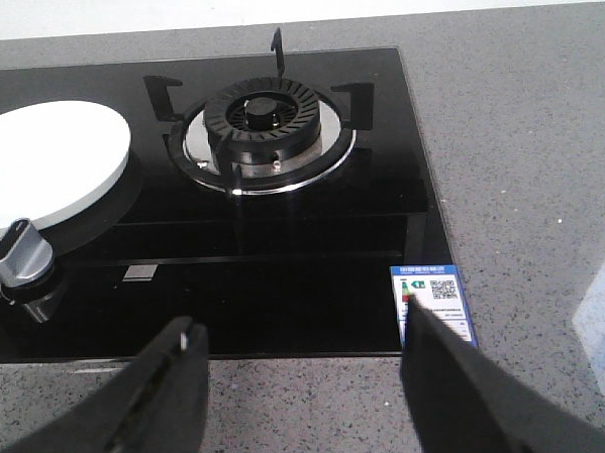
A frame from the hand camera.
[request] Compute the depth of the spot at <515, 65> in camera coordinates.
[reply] 21.8 inches.
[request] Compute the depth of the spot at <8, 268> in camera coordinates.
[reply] 13.5 inches.
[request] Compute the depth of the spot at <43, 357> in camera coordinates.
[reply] 13.0 inches.
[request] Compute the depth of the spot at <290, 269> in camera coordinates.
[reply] 14.4 inches.
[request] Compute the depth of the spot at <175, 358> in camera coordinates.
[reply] 3.6 inches.
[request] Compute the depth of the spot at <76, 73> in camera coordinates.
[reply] 23.7 inches.
